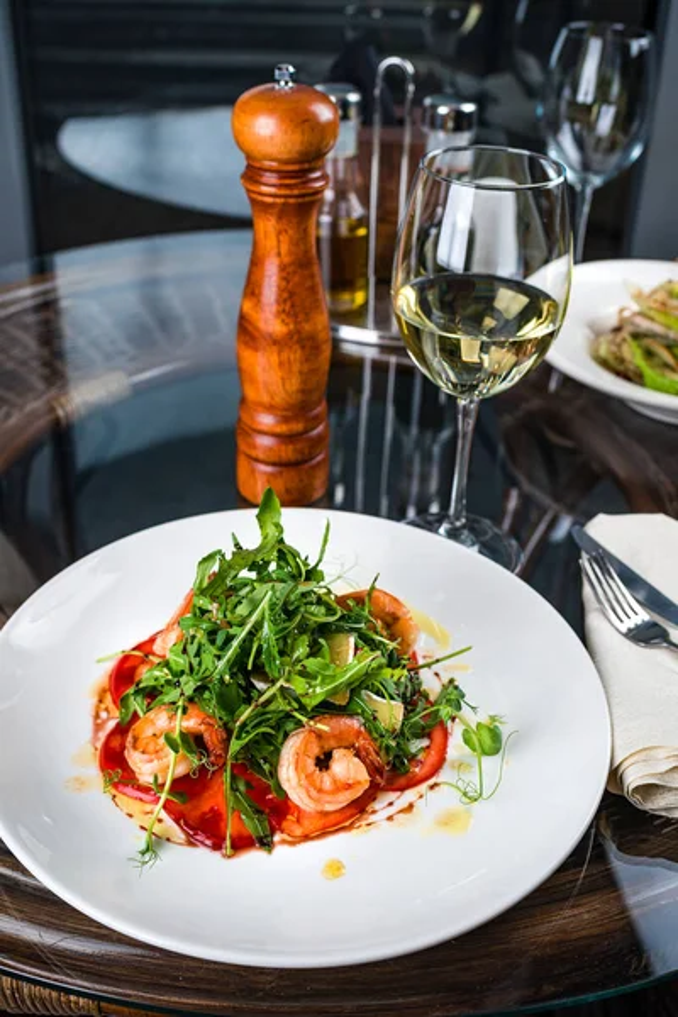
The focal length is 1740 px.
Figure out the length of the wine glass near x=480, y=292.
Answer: 22.0 centimetres
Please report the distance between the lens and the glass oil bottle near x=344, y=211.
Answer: 116.7 centimetres
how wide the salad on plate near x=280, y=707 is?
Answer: 16.9 centimetres
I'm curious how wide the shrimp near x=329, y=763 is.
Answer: 4.4 centimetres
